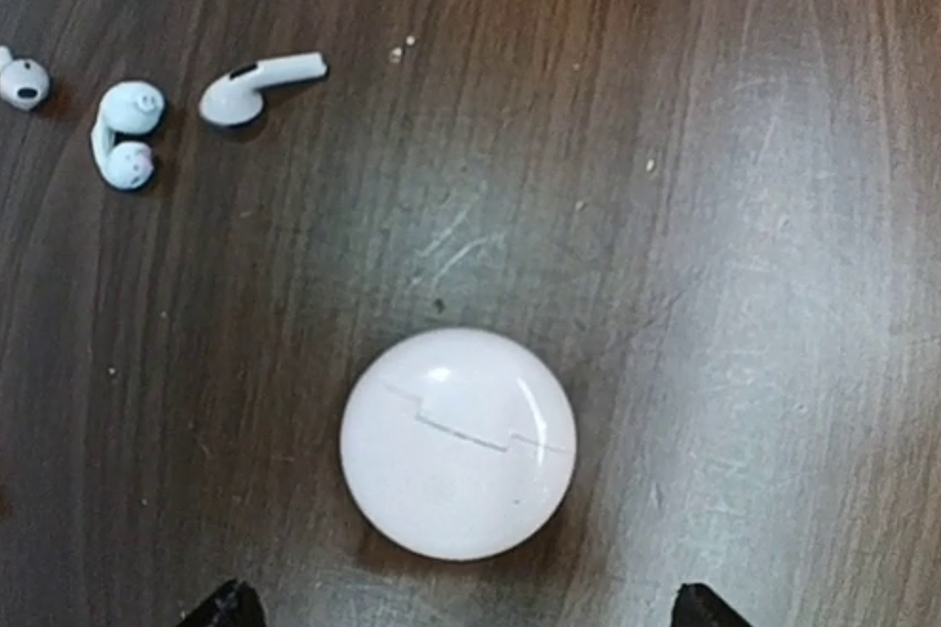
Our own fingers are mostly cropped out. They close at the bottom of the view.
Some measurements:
| remaining stroke from the gripper tips to the round pink case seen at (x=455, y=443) | 3.8 cm |
| Up or down in image to aim the fingers at the earbuds | up |
| jaw tips to the earbuds forward along the approach axis | 8.9 cm |
| the round pink case vertical alignment error from the gripper axis, hand camera | 0.8 cm up |
| required lateral move for the earbuds | left |
